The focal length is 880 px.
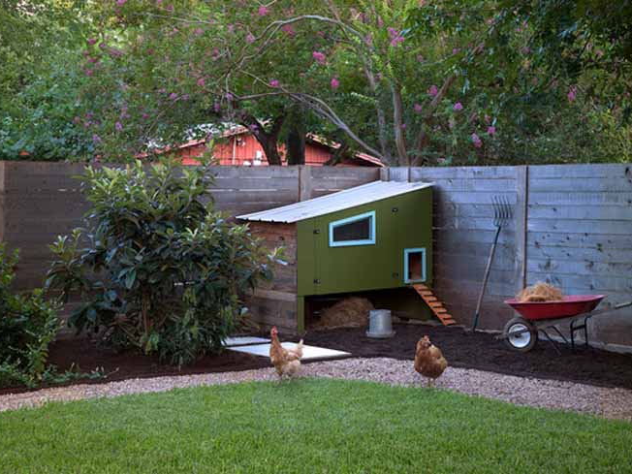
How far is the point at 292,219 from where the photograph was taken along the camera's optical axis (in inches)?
370

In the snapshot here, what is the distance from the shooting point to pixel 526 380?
711cm

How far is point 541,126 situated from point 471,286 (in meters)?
3.48

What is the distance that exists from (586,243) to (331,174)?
3.42 m

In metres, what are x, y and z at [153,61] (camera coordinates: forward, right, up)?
(13.25, -2.43, 2.63)

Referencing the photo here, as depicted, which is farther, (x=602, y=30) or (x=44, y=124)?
(x=44, y=124)

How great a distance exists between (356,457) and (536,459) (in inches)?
38.1

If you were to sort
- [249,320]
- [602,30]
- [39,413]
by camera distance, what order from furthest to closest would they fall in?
1. [249,320]
2. [602,30]
3. [39,413]

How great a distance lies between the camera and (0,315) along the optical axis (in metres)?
7.33

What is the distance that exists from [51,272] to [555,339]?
498 cm

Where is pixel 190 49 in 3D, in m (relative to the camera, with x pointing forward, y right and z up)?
(13.04, -1.85, 2.76)

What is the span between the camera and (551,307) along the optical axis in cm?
795

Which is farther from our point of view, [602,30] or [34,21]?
[34,21]

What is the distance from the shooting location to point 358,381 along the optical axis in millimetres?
6845

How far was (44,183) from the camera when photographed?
8.71 meters

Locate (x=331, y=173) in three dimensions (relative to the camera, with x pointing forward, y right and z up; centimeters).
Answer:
(1092, 20, 78)

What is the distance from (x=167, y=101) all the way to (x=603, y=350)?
741 centimetres

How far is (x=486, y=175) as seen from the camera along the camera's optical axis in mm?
9858

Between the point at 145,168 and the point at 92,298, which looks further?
the point at 145,168

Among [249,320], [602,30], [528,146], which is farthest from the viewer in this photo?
[528,146]

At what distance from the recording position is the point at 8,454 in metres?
4.75

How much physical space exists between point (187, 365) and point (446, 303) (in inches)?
148

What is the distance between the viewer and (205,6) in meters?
14.9
